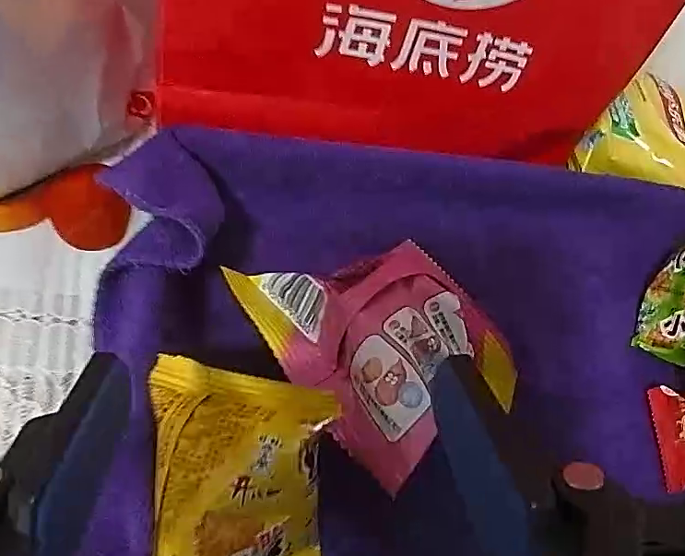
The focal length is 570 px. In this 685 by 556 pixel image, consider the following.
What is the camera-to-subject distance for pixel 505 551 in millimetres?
78

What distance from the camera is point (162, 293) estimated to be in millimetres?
193

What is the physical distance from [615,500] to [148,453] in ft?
0.442

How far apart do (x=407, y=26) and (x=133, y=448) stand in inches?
7.39

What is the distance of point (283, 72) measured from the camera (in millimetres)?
228

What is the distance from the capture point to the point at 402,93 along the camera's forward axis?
24.3 cm

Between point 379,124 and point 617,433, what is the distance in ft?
0.623

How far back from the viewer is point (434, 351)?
17.4 centimetres

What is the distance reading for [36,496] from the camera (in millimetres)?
70

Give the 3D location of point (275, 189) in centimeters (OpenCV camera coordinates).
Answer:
(-3.1, -4.0, 25.6)

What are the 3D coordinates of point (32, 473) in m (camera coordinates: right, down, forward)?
(-0.046, 0.031, 0.074)

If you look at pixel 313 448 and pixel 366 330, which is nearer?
pixel 313 448

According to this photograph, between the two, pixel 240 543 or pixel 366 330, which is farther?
pixel 366 330

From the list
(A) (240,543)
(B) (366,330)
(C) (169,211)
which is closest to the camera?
(A) (240,543)

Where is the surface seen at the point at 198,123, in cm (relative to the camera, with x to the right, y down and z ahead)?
(-6.4, -6.9, 24.0)

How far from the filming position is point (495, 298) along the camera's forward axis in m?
0.273

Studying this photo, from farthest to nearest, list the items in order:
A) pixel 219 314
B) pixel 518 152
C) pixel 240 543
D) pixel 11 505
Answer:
pixel 518 152 → pixel 219 314 → pixel 240 543 → pixel 11 505

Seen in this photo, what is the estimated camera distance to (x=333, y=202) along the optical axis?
0.875ft

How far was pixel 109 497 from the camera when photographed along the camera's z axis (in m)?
0.156

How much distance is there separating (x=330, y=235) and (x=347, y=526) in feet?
0.429

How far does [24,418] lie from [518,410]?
0.207 metres

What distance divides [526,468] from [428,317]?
3.75 inches

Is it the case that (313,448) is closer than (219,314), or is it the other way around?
(313,448)
